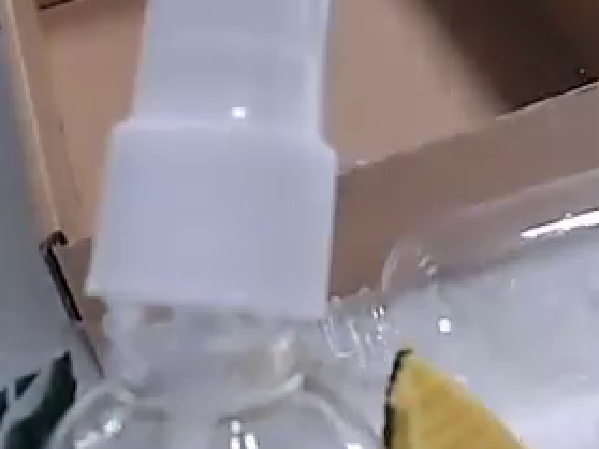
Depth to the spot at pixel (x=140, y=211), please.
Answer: Maybe 0.125 metres.
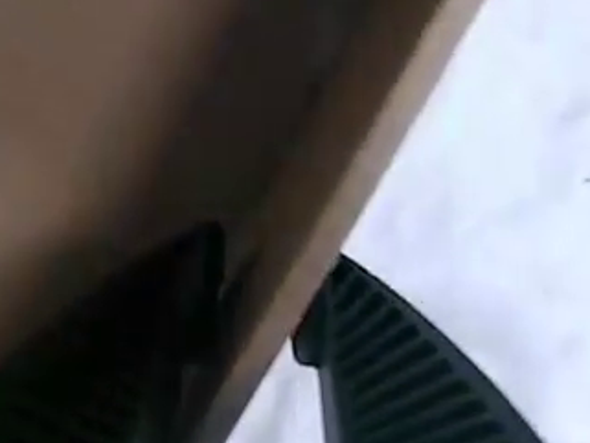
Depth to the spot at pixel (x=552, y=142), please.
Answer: Maybe 0.170 metres.
